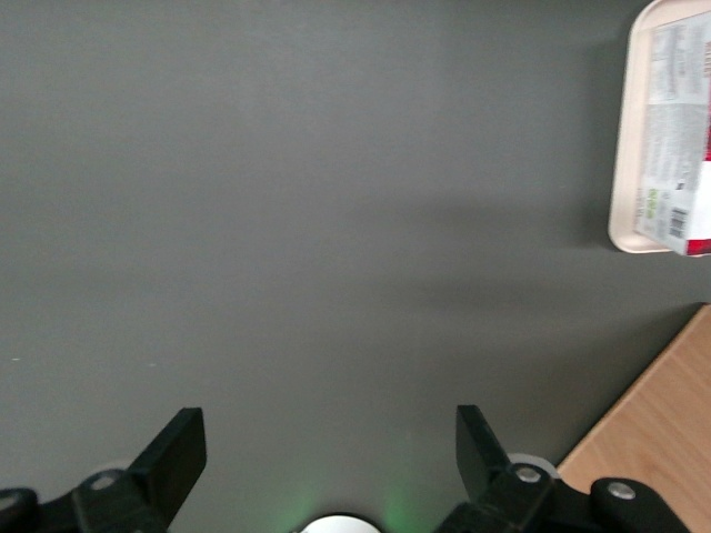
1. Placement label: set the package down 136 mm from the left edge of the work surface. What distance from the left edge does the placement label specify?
136 mm
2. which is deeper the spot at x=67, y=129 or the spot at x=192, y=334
spot at x=192, y=334
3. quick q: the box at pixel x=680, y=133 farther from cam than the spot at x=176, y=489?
Yep
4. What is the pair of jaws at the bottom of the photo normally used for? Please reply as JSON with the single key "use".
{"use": "gripping and holding objects"}
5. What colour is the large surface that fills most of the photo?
The large surface is grey.
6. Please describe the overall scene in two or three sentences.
The view shows a largely empty, plain surface, with two gripper fingers reaching in from the bottom edge. At the upper right, a shallow container holds a printed package, and a flat piece with a wood-grain finish lies at the lower right. A small part of a rounded object is also visible at the bottom edge between the fingers.
